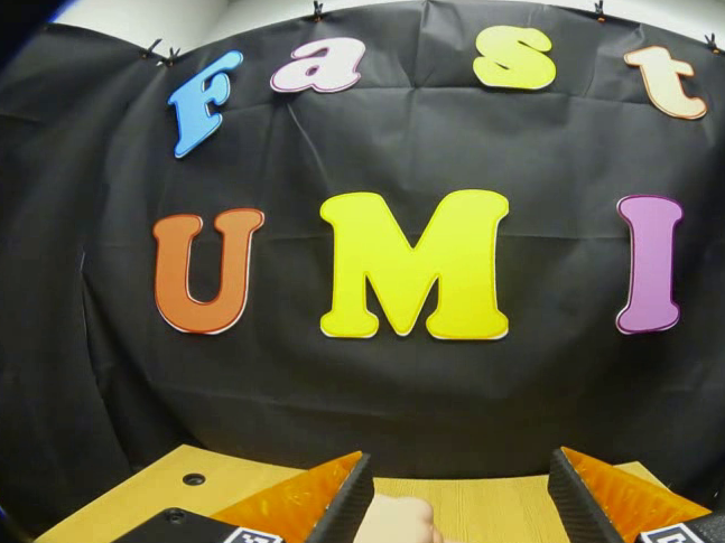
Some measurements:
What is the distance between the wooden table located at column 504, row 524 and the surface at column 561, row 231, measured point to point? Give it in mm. 586
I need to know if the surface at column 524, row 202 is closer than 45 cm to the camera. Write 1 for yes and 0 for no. 0
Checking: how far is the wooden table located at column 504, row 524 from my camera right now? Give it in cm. 40.2
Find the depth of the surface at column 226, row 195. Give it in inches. 28.3
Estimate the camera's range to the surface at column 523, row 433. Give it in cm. 56.5
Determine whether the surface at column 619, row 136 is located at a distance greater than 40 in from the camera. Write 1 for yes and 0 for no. 0
